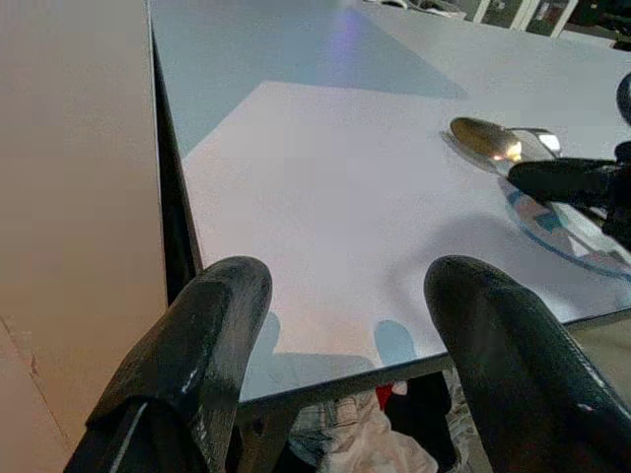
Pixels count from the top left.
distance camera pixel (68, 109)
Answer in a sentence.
Pixel (68, 109) sits about 6.6 inches away.
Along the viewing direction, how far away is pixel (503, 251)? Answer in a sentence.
I'd say 9.1 inches.
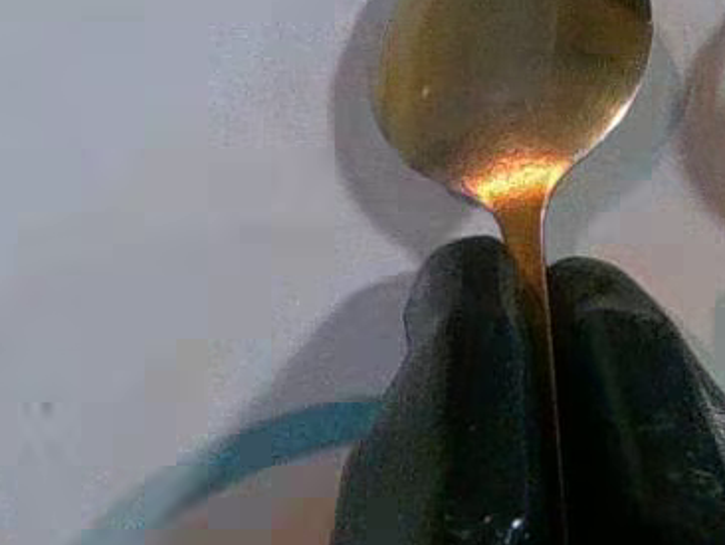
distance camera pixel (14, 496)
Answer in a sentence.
Pixel (14, 496) sits about 4.4 inches away.
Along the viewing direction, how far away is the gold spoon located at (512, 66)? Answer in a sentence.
I'd say 4.3 inches.
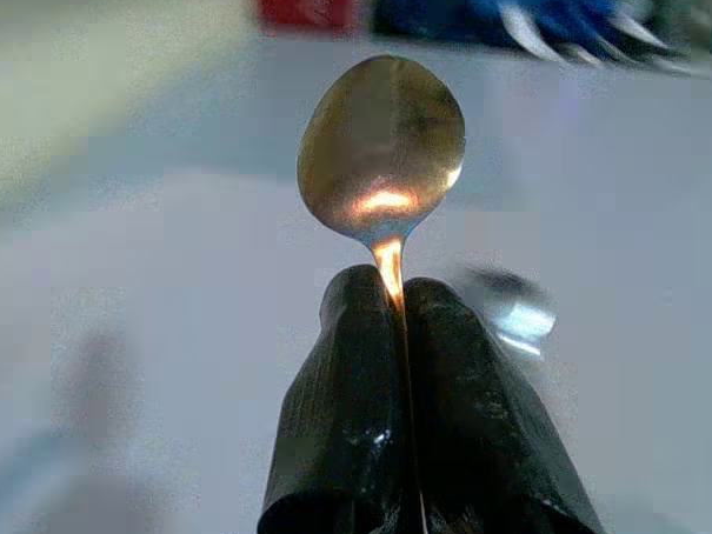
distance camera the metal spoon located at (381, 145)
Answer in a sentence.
The metal spoon located at (381, 145) sits about 4.4 inches away.
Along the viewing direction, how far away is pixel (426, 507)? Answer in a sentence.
I'd say 2.6 inches.
